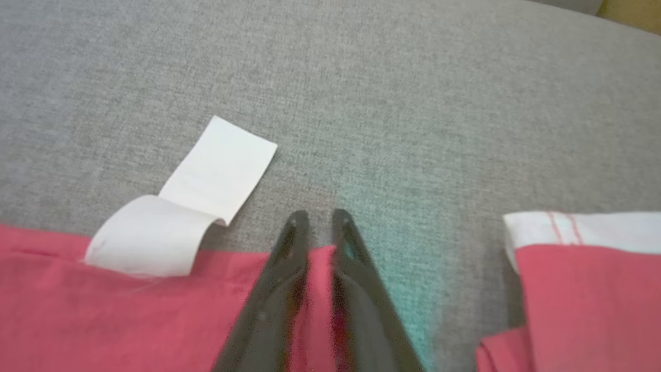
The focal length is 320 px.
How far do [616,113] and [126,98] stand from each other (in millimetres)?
207

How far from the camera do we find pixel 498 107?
0.134 metres

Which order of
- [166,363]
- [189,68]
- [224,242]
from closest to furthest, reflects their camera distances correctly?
[166,363]
[224,242]
[189,68]

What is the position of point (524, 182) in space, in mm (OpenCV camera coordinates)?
(71, -1, 118)

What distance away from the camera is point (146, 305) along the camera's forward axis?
7.8 centimetres

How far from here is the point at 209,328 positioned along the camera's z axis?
0.078m

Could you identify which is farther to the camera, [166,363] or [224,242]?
[224,242]

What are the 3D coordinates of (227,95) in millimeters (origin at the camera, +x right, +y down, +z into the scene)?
(-39, -34, 117)

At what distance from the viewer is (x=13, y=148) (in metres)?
0.097

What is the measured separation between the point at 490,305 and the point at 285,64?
0.113 m

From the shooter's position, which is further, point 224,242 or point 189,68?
point 189,68

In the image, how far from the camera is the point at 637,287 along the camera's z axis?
74mm

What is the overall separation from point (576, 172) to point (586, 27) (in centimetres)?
11.8

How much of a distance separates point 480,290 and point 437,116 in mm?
66

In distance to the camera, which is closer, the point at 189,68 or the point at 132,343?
the point at 132,343

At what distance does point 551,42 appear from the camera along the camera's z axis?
0.166m

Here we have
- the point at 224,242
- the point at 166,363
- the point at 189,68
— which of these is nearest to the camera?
the point at 166,363

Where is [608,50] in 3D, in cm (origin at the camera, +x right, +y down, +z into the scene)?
(14.9, -7.3, 17.2)

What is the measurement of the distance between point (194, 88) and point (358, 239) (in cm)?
8.4

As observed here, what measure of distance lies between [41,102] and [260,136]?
80 millimetres

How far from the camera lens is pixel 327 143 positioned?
114 mm

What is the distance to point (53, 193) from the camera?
3.65 inches

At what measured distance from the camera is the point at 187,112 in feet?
0.366
